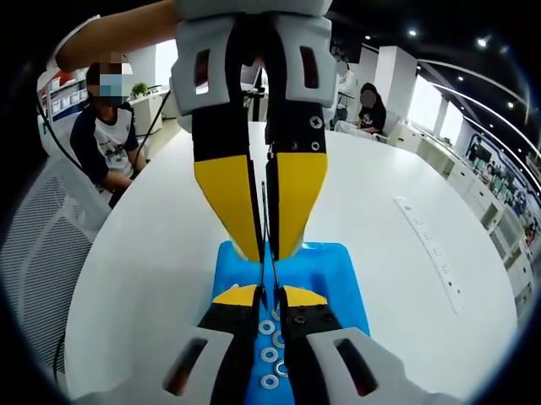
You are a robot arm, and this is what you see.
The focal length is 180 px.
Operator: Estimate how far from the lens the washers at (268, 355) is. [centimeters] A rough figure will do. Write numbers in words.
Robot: Twelve centimetres.
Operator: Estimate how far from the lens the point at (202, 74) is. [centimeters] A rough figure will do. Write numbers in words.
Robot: Six centimetres.
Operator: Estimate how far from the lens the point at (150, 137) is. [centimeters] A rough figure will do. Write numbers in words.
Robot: Two hundred thirty-nine centimetres.
